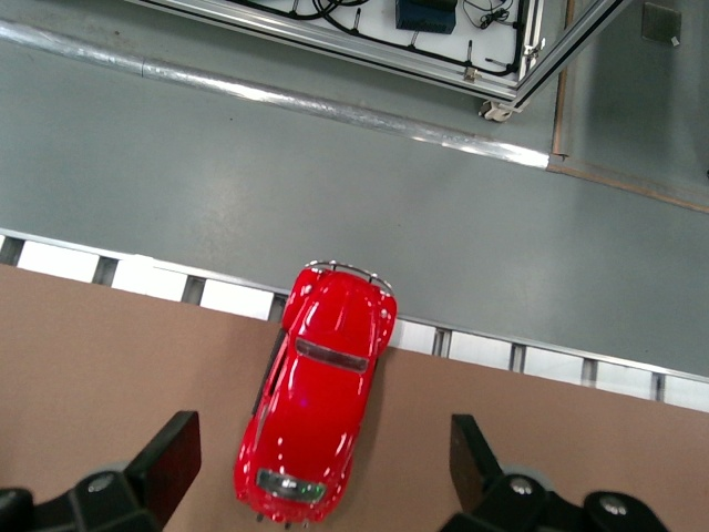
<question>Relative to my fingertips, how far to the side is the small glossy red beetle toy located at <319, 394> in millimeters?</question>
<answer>left: 4</answer>
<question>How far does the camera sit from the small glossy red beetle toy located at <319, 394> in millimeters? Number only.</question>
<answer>163</answer>
